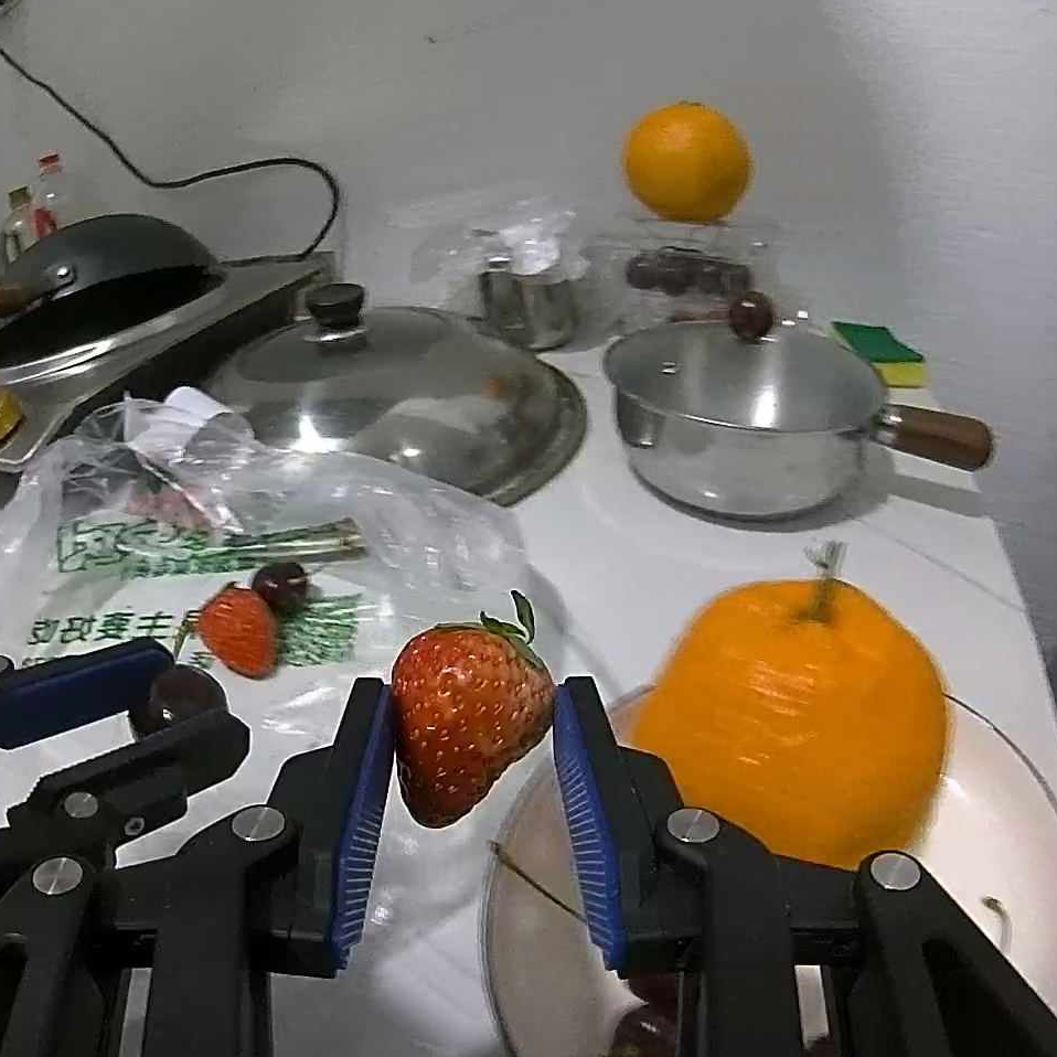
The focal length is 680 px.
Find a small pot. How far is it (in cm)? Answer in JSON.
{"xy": [821, 395], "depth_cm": 34.8}
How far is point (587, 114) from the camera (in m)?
0.539
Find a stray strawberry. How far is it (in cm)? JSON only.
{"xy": [238, 630], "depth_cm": 27.8}
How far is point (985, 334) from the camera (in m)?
0.485
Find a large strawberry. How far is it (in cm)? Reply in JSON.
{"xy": [471, 690], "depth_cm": 11.4}
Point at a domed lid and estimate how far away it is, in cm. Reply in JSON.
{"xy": [416, 391], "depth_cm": 40.5}
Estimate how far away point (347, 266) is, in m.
0.720
